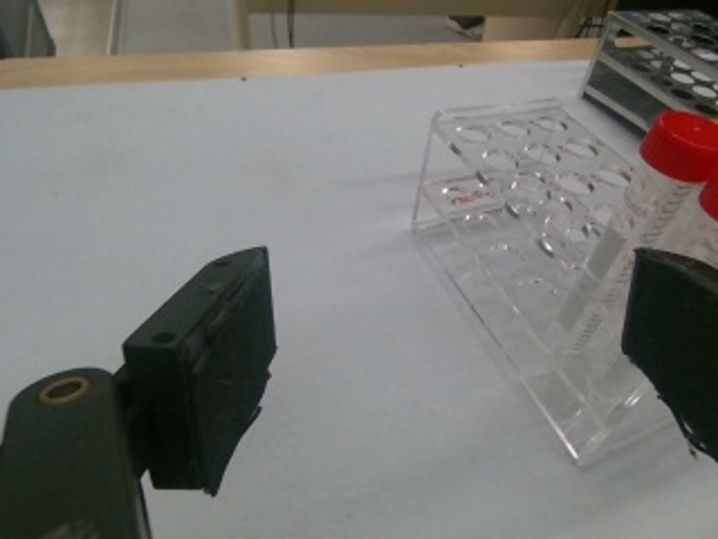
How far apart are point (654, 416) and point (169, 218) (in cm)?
26.1

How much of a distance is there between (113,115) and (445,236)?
0.242 meters

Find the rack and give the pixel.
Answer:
(519,259)

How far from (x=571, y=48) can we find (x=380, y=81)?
29.9 centimetres

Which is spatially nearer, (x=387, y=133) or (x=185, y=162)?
(x=185, y=162)

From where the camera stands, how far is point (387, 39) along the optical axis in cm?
232.7

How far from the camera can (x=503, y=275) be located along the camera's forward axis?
26.1 cm

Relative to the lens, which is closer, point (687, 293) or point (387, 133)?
point (687, 293)

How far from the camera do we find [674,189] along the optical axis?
0.129m

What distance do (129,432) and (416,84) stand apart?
1.325ft

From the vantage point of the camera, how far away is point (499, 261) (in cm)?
26.9

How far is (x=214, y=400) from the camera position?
0.237ft

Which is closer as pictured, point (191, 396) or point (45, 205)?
point (191, 396)

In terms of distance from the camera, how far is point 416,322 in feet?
0.774

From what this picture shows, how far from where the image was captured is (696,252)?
12.2 centimetres

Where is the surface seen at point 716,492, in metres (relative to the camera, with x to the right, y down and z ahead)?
(0.144, 0.090, 0.183)

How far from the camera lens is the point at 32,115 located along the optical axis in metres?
0.338

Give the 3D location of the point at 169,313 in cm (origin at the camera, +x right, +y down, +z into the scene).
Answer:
(-2.7, 0.6, 7.3)
